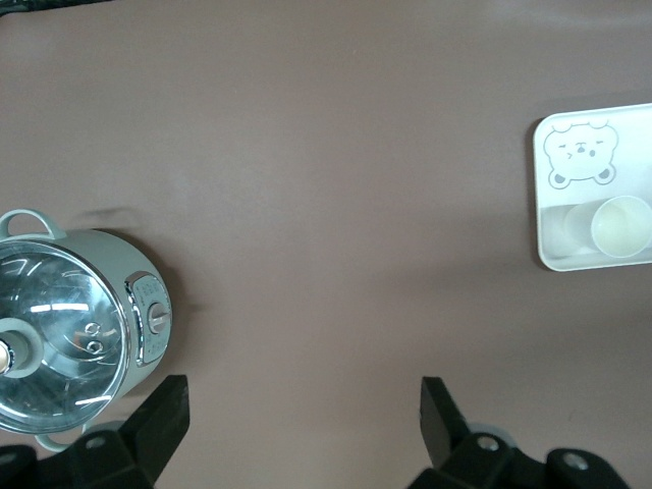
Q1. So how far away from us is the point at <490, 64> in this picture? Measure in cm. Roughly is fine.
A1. 55

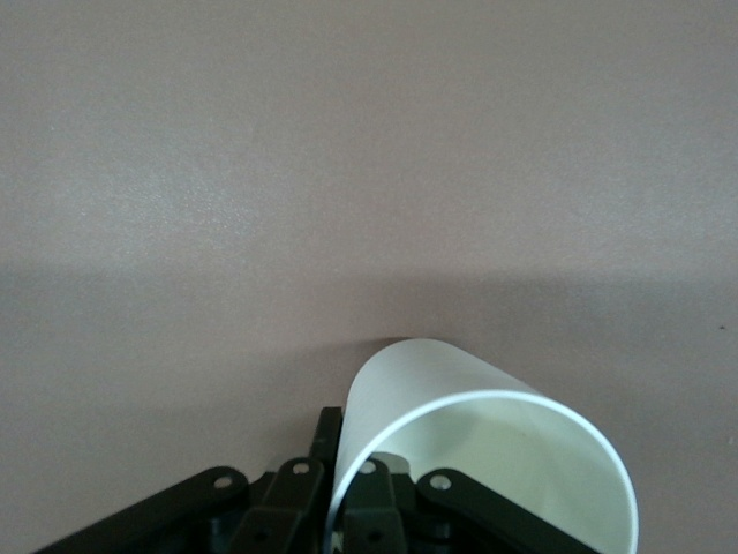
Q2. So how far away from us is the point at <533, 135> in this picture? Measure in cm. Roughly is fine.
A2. 18

